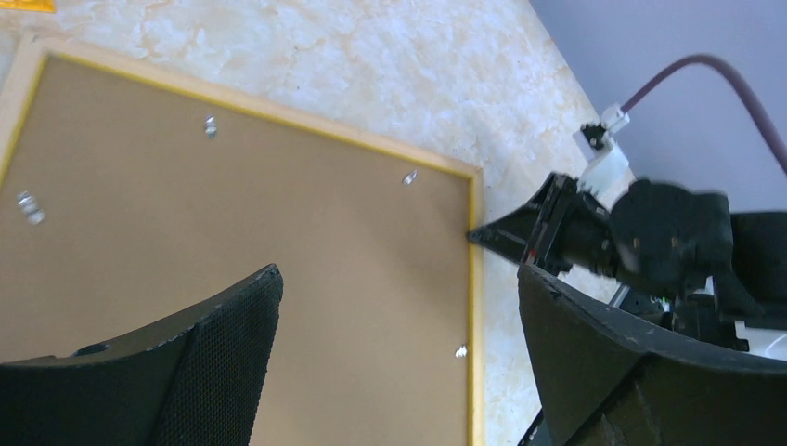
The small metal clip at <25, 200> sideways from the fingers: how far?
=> It's 10.6 inches to the left.
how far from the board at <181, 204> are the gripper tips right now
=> 10.3 inches away.
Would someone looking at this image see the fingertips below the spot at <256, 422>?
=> No.
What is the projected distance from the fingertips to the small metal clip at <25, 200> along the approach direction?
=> That'd be 4.5 inches.
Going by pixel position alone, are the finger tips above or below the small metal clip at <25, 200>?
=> In the photo, the finger tips are below the small metal clip at <25, 200>.
